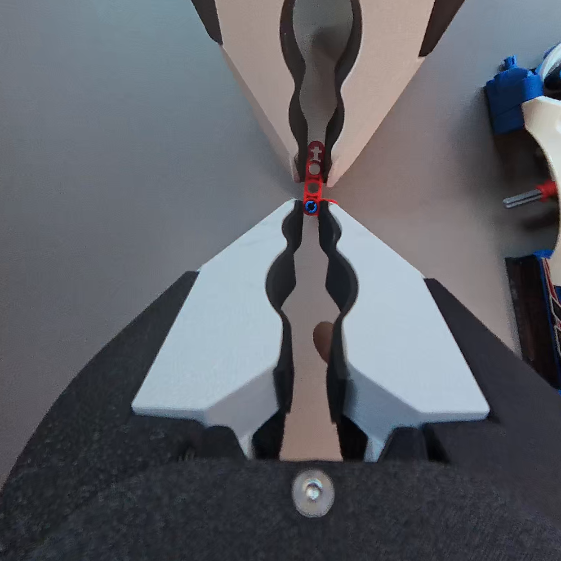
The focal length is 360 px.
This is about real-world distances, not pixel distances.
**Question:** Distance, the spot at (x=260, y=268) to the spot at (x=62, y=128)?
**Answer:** 140 mm

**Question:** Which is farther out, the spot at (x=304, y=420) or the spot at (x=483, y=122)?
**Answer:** The spot at (x=304, y=420)

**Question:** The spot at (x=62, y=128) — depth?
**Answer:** 174 mm

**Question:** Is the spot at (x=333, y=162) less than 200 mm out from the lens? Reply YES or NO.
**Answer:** YES

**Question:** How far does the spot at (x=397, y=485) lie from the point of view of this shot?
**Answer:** 53 mm

